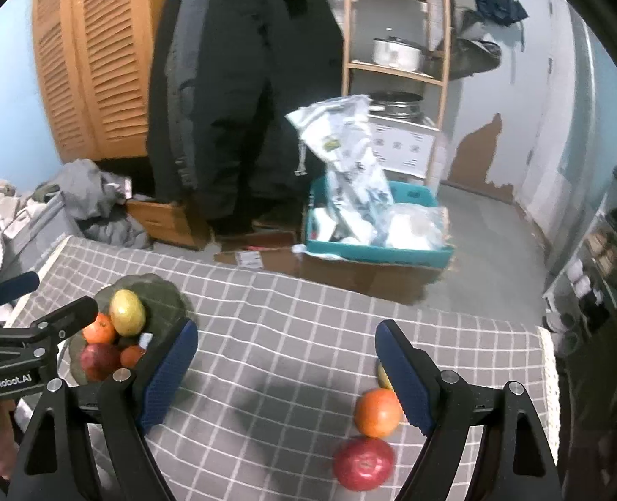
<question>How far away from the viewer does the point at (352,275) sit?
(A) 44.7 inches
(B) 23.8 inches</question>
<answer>(B) 23.8 inches</answer>
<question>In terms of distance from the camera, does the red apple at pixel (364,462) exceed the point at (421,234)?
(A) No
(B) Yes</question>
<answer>(A) No</answer>
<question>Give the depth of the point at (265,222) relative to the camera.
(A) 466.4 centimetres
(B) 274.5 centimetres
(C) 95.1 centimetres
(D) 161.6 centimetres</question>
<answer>(C) 95.1 centimetres</answer>
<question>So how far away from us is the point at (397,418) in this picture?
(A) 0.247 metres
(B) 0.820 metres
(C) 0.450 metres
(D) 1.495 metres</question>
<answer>(A) 0.247 metres</answer>
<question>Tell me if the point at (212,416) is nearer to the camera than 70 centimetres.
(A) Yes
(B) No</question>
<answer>(A) Yes</answer>
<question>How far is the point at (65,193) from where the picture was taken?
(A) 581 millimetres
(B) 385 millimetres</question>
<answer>(A) 581 millimetres</answer>
